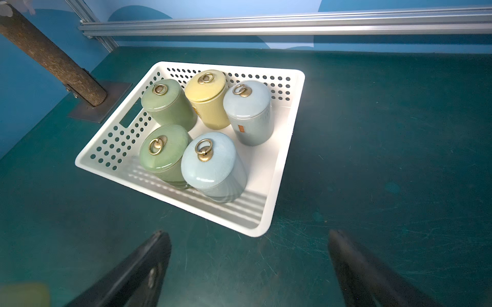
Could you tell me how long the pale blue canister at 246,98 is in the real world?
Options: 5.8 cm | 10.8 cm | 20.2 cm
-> 10.8 cm
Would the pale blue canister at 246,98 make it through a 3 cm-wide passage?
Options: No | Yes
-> No
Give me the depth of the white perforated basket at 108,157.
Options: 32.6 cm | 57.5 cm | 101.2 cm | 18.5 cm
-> 32.6 cm
